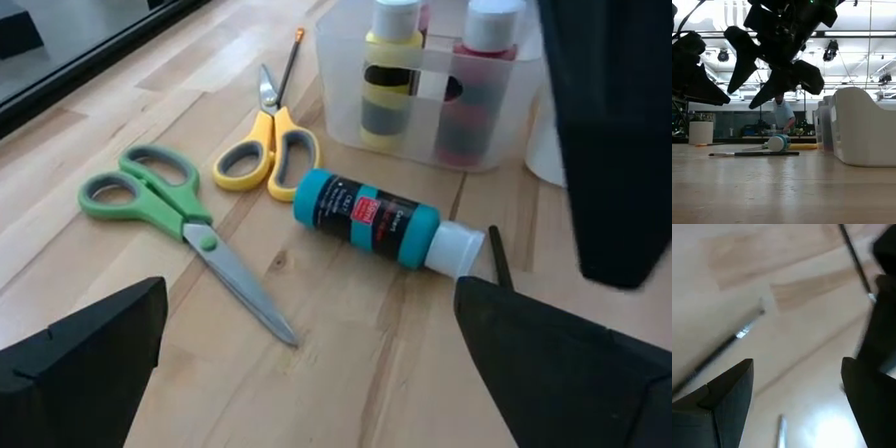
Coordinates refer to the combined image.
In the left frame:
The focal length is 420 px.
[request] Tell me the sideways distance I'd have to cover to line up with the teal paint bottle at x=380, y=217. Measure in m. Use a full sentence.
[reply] Lining my fingers up with the teal paint bottle at x=380, y=217 takes a sideways move of 0.044 m right.
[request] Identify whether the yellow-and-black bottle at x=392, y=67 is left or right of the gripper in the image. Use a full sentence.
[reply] In this image, the yellow-and-black bottle at x=392, y=67 sits on the gripper's right.
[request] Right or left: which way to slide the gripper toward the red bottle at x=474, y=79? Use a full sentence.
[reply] Measured against the claw, the red bottle at x=474, y=79 lies right.
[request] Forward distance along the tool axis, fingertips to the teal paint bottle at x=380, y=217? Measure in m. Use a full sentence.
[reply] The along-axis distance from the fingertips to the teal paint bottle at x=380, y=217 works out to 0.111 m.
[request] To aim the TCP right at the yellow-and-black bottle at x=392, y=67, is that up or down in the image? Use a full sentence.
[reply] The gripper, to aim squarely at the yellow-and-black bottle at x=392, y=67, must move in the image up.
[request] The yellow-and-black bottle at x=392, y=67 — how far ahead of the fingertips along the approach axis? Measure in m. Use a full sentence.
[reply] The approach depth from the fingertips to the yellow-and-black bottle at x=392, y=67 is about 0.173 m.
